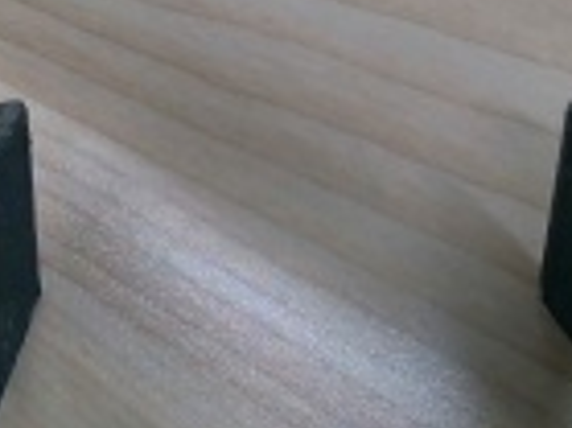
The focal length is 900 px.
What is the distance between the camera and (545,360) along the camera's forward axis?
0.347 feet

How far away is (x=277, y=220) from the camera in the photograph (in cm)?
11.1

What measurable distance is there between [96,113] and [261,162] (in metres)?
0.023

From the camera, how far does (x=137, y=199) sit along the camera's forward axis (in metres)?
0.110

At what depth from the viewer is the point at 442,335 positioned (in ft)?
0.348

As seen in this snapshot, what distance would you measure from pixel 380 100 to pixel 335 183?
0.045 feet

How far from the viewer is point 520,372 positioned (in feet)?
0.345

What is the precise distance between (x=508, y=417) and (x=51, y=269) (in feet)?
0.180

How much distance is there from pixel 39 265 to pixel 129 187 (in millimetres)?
15

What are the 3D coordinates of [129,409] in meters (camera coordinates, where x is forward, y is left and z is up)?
(0.100, 0.017, -0.021)

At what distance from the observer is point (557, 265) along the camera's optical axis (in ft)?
0.344

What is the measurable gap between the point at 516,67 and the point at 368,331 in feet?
0.140

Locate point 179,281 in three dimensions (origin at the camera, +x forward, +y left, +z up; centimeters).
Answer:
(10.6, 1.3, -0.8)

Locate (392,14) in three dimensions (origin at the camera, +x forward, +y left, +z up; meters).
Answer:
(0.124, -0.015, 0.028)

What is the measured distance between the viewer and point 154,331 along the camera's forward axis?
10.4 centimetres

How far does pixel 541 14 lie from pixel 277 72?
0.126ft

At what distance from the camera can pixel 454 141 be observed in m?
0.117

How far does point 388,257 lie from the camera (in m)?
0.110
